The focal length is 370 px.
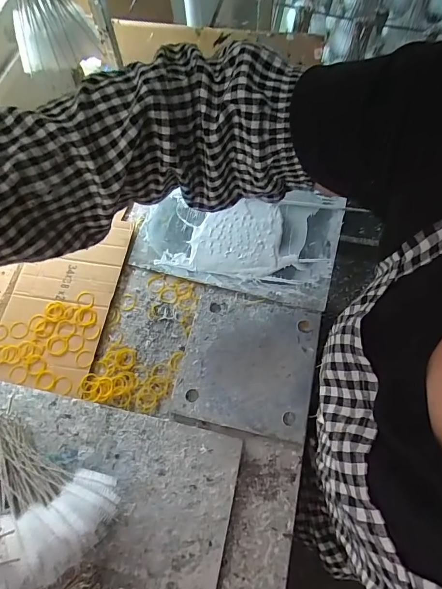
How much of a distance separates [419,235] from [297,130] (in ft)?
0.38

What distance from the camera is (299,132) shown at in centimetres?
27.5

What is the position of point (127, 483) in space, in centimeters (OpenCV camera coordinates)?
(-12.0, 24.3, 47.9)

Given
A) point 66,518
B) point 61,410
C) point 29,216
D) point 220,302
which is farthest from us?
point 220,302

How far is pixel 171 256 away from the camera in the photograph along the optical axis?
25.08 inches

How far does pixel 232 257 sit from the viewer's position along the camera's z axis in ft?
2.05

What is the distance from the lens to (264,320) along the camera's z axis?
0.58 metres

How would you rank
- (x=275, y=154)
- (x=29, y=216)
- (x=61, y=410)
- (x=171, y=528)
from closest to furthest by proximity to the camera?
1. (x=29, y=216)
2. (x=275, y=154)
3. (x=171, y=528)
4. (x=61, y=410)

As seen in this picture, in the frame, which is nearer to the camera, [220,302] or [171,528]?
[171,528]

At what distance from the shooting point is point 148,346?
573 mm

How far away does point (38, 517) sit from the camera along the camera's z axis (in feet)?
1.27

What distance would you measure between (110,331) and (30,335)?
12.3cm

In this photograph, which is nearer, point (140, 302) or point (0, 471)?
point (0, 471)

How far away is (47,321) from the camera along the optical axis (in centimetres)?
58.3

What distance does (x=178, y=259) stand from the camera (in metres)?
0.63

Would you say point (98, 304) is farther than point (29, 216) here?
Yes

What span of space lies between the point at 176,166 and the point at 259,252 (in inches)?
13.83

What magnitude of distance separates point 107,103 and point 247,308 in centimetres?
37.9

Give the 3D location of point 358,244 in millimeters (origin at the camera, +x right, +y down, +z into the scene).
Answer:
(484, -175, 1312)

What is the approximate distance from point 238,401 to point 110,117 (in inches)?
15.47

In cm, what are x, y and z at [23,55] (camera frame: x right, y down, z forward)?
(-29.3, -35.5, 55.4)

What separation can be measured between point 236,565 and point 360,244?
1108 mm

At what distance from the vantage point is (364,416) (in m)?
0.30
